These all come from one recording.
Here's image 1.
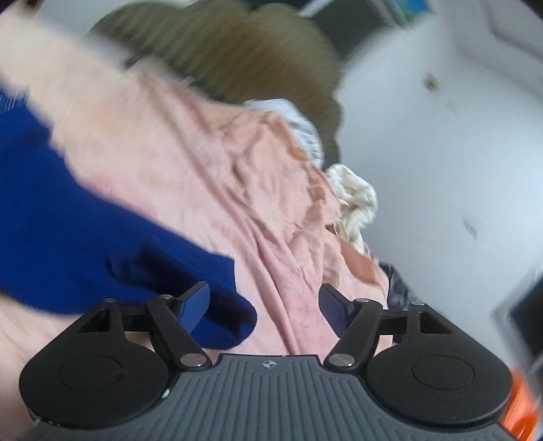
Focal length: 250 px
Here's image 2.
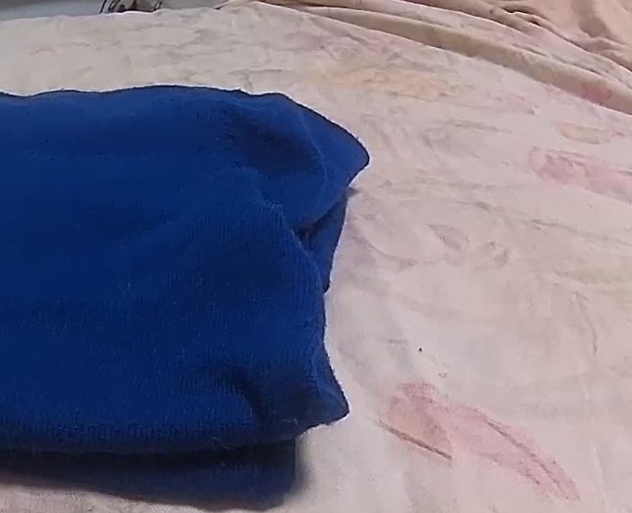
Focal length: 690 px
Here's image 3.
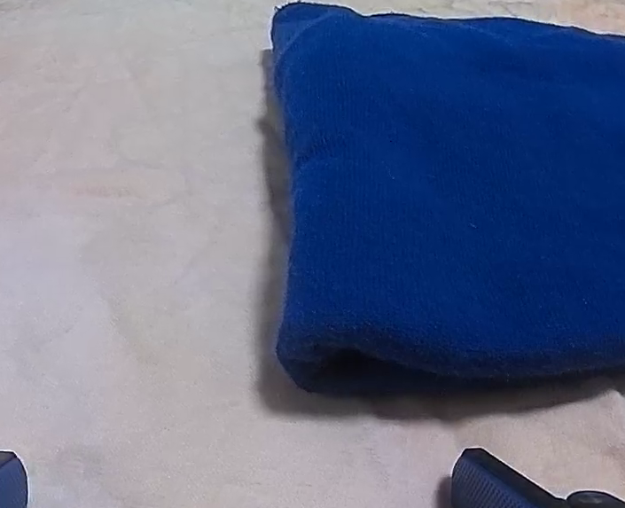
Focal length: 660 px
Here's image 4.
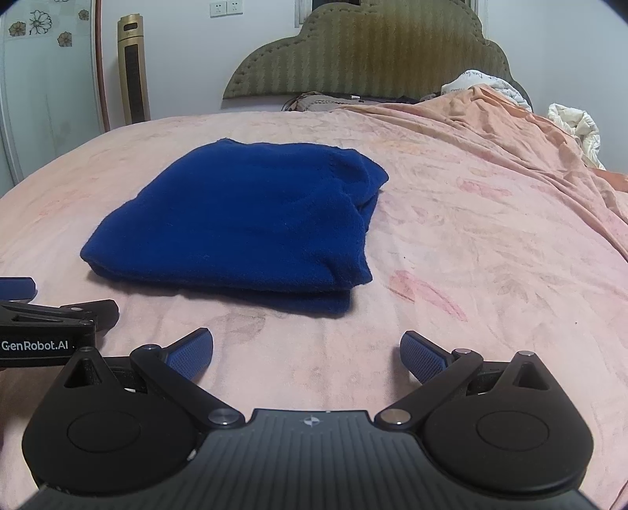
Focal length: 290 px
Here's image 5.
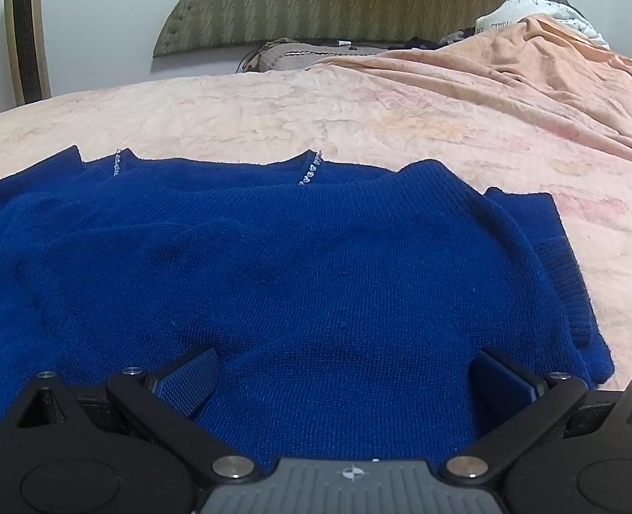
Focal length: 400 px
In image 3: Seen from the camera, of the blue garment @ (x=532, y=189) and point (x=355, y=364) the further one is the blue garment @ (x=532, y=189).
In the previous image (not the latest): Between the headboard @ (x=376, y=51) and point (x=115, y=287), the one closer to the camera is point (x=115, y=287).
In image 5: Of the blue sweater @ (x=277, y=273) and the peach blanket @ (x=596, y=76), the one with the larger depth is the peach blanket.
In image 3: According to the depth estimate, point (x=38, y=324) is 0.192 m from the camera.
